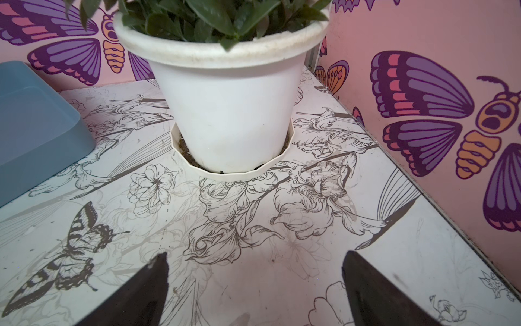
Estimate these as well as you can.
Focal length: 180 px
The tool-frame vertical offset from the gripper line to the slate-blue storage box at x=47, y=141 comes out to 1.6 centimeters up.
With the gripper as reference, the slate-blue storage box sits to the left.
Along the tool axis, the slate-blue storage box sits beyond the tool tip by 12.2 centimeters.
